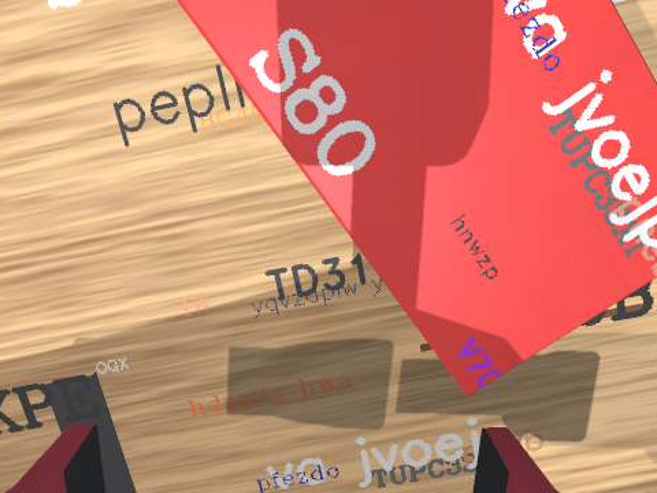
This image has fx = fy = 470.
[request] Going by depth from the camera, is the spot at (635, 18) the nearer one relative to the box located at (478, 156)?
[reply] Nope.
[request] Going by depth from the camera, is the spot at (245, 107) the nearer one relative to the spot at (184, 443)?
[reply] Yep.
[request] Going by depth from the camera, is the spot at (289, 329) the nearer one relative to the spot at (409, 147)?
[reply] Nope.
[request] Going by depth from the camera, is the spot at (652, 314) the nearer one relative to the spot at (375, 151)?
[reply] Nope.
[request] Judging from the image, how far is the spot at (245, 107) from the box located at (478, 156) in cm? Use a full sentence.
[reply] The distance of the spot at (245, 107) from the box located at (478, 156) is about 6.6 cm.
